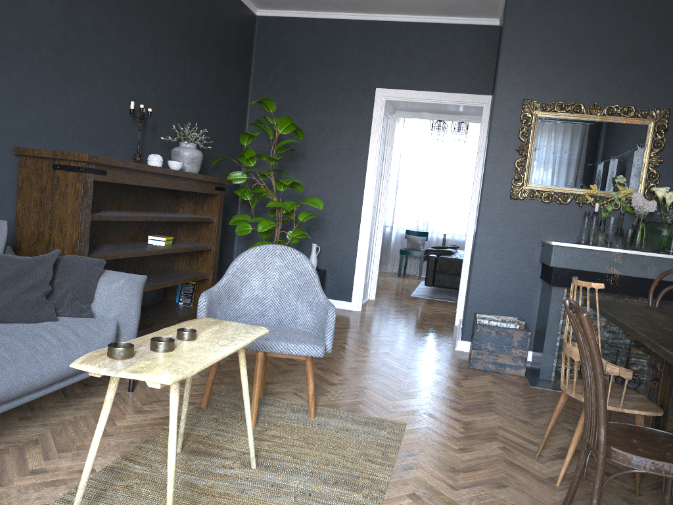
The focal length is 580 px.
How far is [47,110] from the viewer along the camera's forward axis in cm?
336

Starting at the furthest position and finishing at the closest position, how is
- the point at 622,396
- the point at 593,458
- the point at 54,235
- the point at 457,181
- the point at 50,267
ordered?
1. the point at 457,181
2. the point at 54,235
3. the point at 593,458
4. the point at 50,267
5. the point at 622,396

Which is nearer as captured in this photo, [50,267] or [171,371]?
[171,371]

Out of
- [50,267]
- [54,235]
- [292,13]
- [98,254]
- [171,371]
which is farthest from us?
[292,13]

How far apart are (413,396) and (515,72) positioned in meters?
2.71

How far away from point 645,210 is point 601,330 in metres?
0.98

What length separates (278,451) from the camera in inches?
95.5

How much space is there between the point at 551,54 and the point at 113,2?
318 cm

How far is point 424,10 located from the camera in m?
5.57

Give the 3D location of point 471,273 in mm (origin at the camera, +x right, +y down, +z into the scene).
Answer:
(1090, 92, 4702)

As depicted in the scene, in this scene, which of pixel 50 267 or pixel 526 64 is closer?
pixel 50 267

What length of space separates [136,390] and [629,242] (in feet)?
11.3

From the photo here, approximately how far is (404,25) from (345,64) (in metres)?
0.70

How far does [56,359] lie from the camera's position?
2269mm

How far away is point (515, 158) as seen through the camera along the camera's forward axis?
4.57m

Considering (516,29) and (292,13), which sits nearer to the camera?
(516,29)

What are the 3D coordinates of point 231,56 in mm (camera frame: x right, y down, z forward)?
(-1023, -1992, 5650)

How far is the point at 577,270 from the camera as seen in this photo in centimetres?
397

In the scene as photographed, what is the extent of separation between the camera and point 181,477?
2.11m

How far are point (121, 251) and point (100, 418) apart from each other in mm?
2169

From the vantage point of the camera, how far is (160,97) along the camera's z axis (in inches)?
178

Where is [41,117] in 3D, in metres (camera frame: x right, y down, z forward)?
(-1.68, -0.82, 3.32)

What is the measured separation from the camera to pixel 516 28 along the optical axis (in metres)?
4.51
